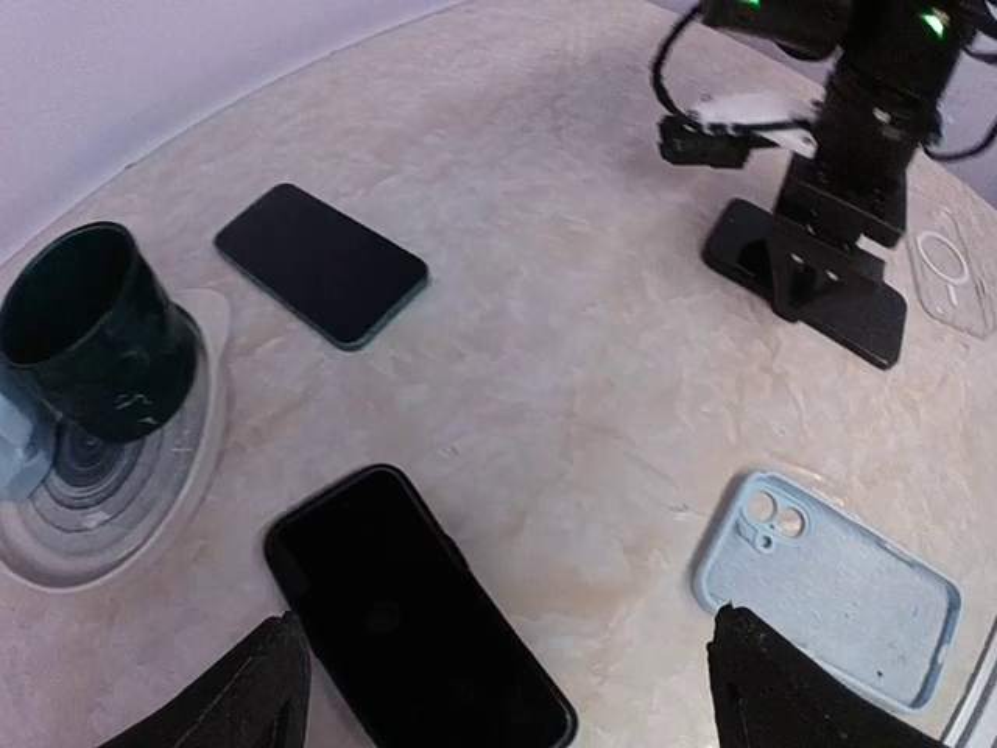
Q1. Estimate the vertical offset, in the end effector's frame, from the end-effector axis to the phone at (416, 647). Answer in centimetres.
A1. down: 10.3

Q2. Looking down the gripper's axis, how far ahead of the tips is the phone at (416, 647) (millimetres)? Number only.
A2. 73

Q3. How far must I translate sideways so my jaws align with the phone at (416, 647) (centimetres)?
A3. left: 3.5

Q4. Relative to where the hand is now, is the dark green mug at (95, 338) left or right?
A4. left

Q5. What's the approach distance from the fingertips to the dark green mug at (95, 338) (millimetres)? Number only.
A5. 116

